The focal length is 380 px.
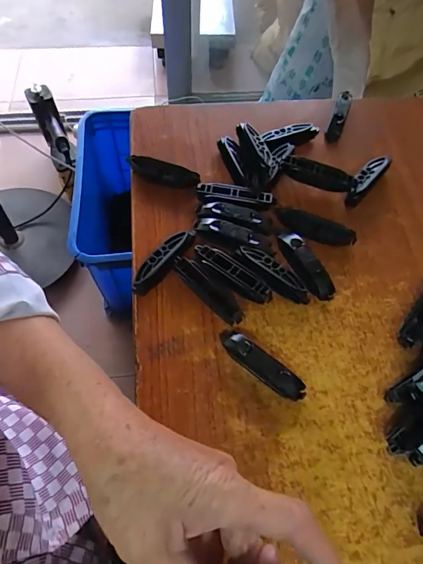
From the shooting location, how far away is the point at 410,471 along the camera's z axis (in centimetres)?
29.2

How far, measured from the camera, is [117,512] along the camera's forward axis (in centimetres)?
18.4

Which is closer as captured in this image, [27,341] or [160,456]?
[160,456]

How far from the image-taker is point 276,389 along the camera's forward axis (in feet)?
1.026

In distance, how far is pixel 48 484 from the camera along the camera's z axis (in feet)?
1.068

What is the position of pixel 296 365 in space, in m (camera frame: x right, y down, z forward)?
(0.073, 0.072, 0.326)

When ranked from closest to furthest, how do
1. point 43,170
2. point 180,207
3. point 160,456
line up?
1. point 160,456
2. point 180,207
3. point 43,170

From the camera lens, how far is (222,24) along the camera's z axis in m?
1.542

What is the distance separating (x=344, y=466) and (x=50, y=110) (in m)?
1.062

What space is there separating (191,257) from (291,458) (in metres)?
0.189

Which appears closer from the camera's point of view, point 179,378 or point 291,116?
point 179,378

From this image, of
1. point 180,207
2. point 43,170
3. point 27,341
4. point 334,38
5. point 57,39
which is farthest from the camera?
point 57,39

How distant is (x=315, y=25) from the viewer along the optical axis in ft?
2.849

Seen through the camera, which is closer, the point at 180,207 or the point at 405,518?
the point at 405,518

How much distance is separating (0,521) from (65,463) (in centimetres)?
9.0

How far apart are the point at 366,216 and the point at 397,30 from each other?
0.440 m

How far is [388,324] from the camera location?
347mm

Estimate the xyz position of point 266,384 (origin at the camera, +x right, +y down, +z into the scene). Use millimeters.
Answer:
(46, 84, 314)

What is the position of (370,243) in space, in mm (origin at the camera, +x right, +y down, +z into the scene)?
(161, -39, 385)

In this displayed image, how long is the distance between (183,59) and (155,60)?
0.398 feet

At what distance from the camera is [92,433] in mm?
201

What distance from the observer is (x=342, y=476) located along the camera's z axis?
0.290 m

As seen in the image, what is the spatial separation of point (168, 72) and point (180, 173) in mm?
1167
